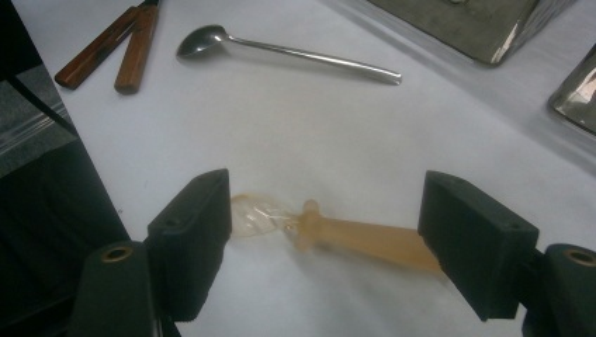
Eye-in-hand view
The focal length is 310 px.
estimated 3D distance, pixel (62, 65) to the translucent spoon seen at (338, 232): 27.4cm
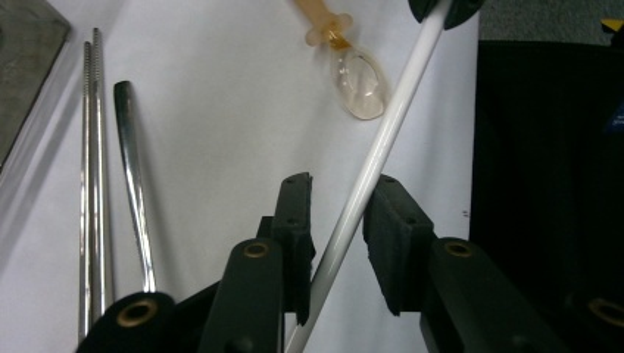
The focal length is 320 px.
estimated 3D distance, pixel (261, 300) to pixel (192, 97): 15.2cm
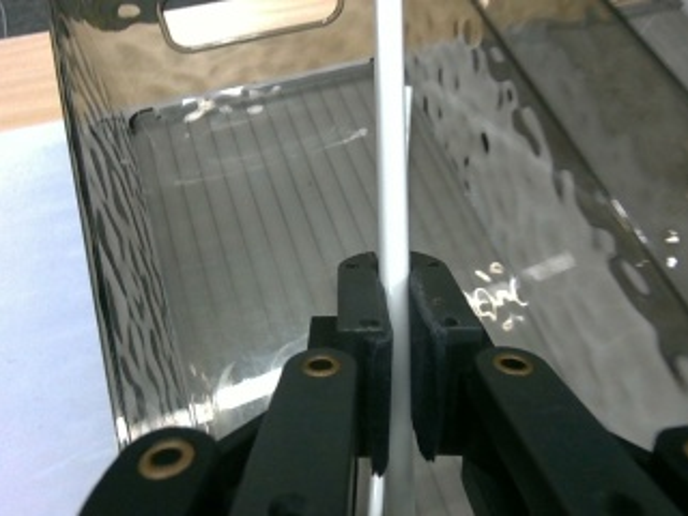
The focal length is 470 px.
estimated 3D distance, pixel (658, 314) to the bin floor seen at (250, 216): 16.3cm
